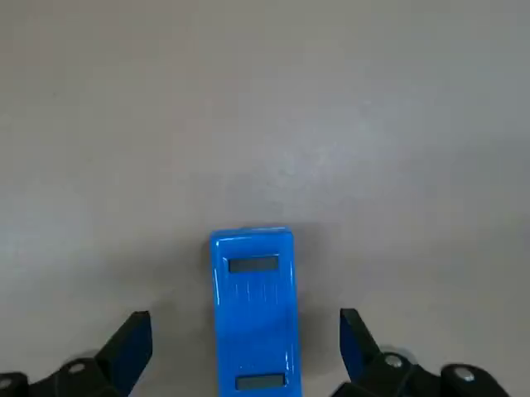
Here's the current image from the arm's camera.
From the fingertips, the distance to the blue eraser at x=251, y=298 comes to 38 mm.
